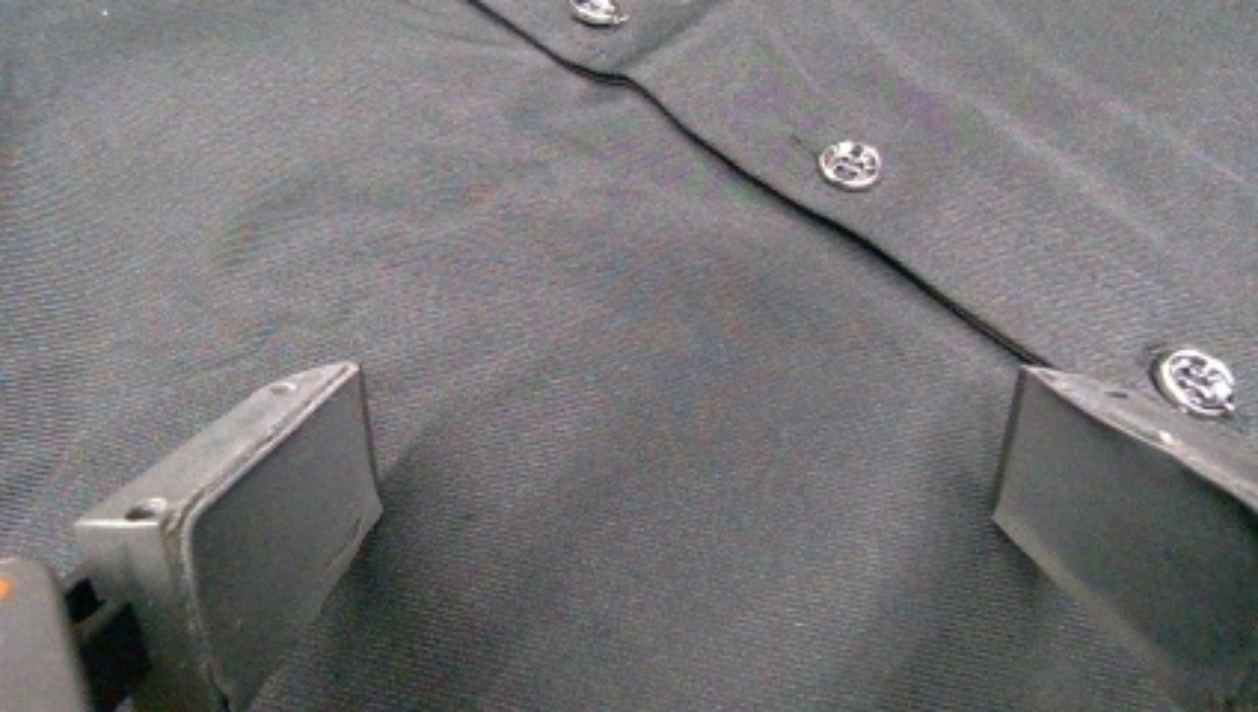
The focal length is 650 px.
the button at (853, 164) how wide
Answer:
around 1.1 centimeters
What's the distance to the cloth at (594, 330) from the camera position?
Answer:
around 10.6 centimeters
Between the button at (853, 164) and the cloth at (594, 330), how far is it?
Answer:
around 5.9 centimeters
